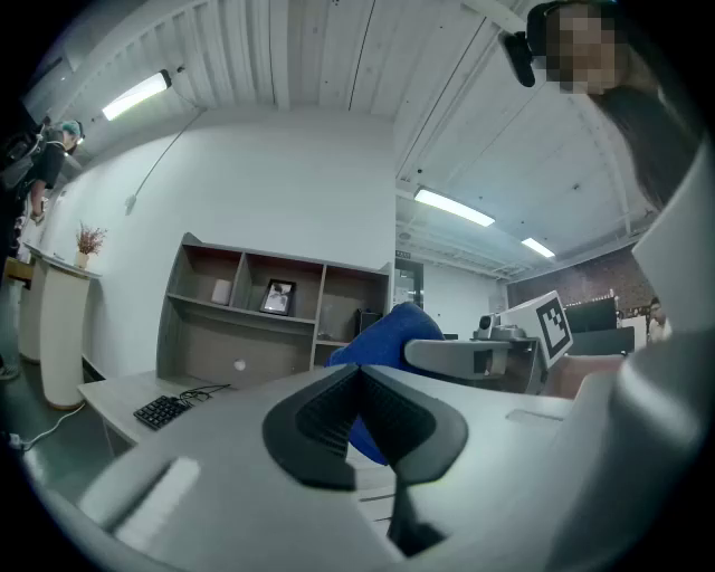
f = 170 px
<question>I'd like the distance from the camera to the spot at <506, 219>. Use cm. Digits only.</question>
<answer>219.8</answer>
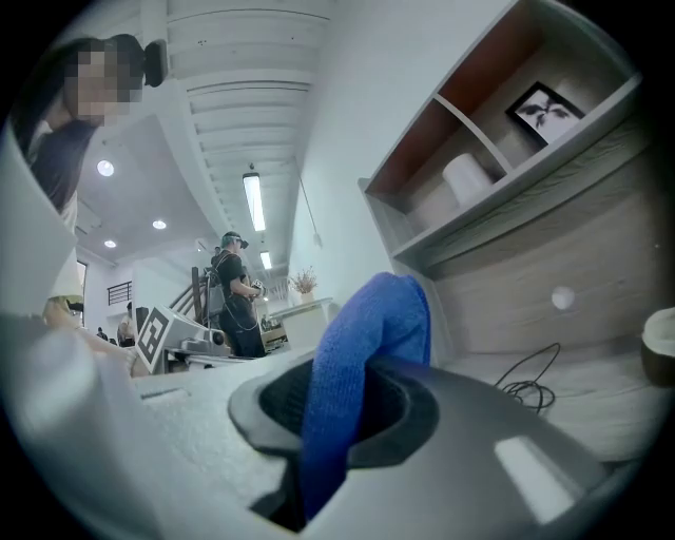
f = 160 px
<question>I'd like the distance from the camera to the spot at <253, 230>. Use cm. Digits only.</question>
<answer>297.6</answer>
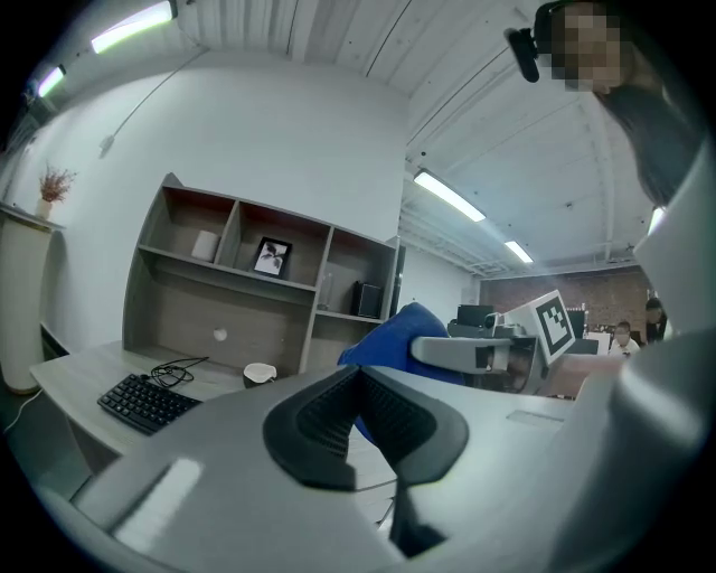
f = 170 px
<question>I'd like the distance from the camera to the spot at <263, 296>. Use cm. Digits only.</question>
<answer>54.5</answer>
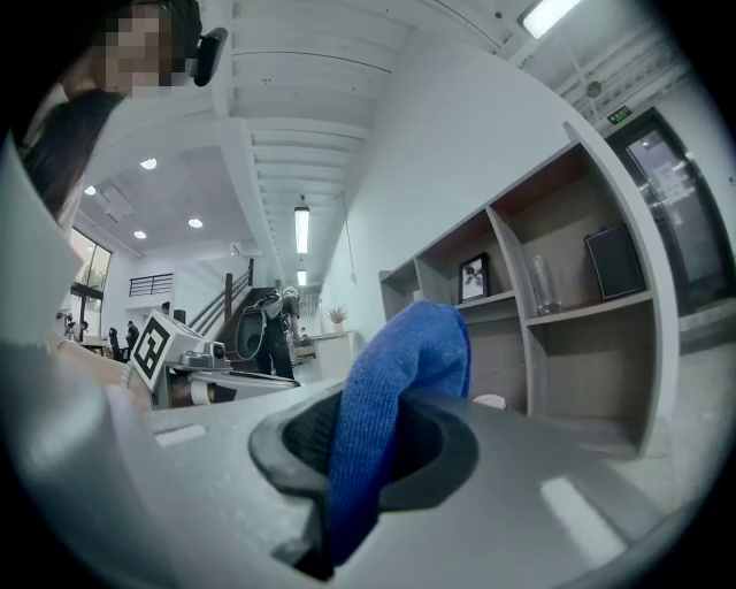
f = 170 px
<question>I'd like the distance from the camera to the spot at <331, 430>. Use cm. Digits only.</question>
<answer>7.4</answer>
